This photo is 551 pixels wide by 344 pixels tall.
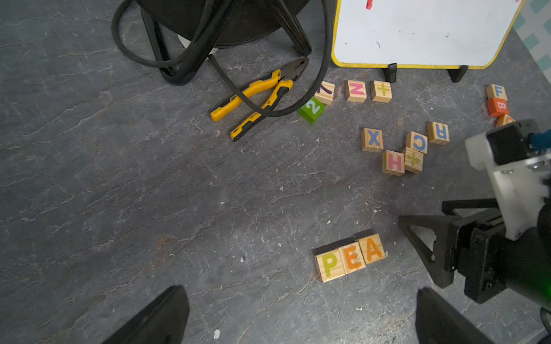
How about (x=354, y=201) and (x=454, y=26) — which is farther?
(x=454, y=26)

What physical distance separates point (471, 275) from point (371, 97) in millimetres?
276

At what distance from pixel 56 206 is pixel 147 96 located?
15.4cm

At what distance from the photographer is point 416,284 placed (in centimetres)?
29.5

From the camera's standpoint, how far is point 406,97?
15.33 inches

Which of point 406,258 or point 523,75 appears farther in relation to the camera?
point 523,75

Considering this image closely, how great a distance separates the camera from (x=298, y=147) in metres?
0.336

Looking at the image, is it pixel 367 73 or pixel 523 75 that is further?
pixel 523 75

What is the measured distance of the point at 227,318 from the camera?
26.3cm

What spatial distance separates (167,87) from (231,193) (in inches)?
6.62

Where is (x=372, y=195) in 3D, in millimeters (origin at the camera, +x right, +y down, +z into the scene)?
(140, 32, 326)

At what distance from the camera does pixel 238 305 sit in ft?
0.879

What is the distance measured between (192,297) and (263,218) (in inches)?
4.29

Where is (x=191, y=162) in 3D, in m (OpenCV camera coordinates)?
(-0.105, -0.011, 0.311)

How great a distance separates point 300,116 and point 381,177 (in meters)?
0.149

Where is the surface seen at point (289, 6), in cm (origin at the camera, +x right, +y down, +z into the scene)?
(2.0, -20.4, 30.5)

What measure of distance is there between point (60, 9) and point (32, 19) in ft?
0.111

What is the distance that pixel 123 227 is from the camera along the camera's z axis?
0.921 feet

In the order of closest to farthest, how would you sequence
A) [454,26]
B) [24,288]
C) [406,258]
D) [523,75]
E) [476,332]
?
[476,332] < [24,288] < [406,258] < [454,26] < [523,75]

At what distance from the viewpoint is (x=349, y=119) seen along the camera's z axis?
0.361 metres

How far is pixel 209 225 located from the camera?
0.954 ft

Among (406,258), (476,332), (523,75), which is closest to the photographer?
(476,332)

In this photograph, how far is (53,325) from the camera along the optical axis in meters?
0.249
